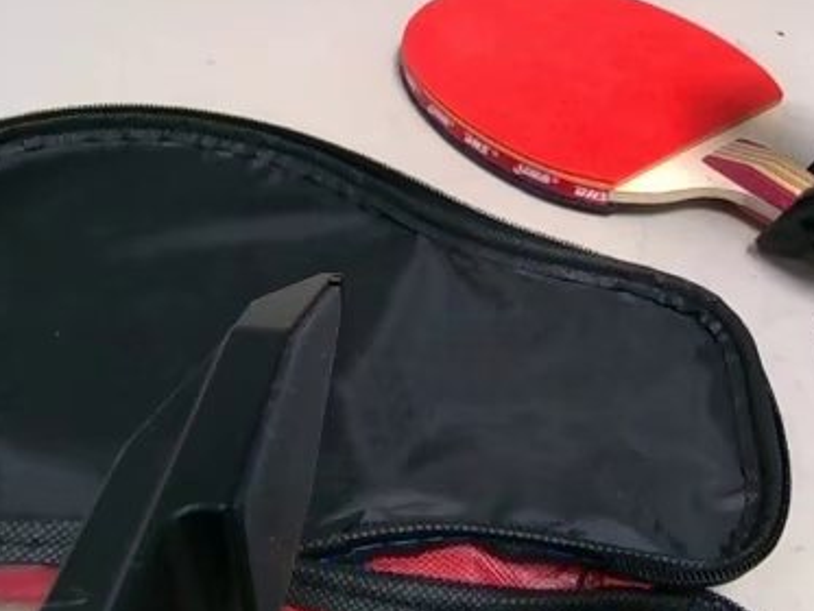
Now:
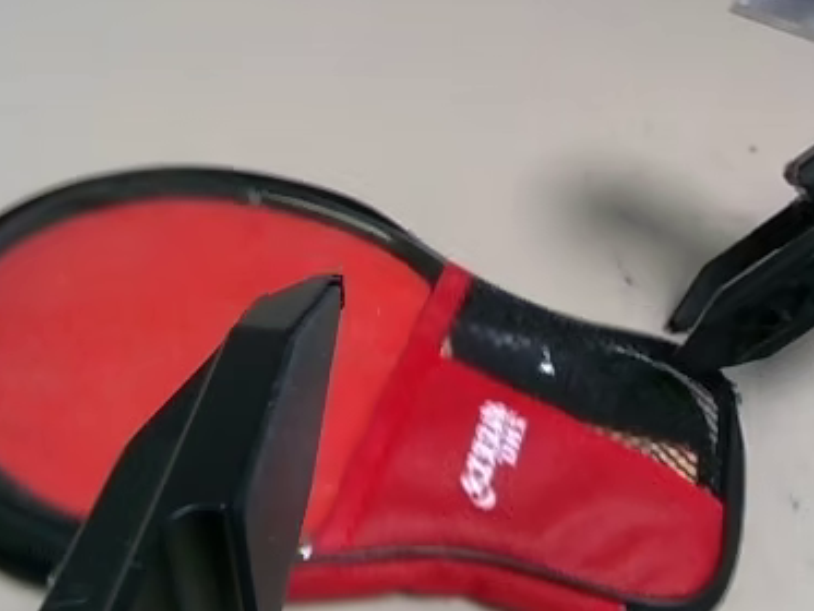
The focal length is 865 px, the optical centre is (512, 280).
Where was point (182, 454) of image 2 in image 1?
on the gripper
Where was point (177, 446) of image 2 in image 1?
on the gripper
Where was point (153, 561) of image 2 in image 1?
on the gripper
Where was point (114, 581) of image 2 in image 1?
on the gripper
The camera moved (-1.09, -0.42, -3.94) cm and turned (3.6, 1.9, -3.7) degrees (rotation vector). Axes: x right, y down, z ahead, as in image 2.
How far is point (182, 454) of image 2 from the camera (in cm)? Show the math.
Same point in image 1: it moves with the camera, so can't triangulate
Depth ≈ 8.3 cm
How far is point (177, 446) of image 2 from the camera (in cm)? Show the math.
Same point in image 1: it moves with the camera, so can't triangulate
Depth ≈ 8.4 cm
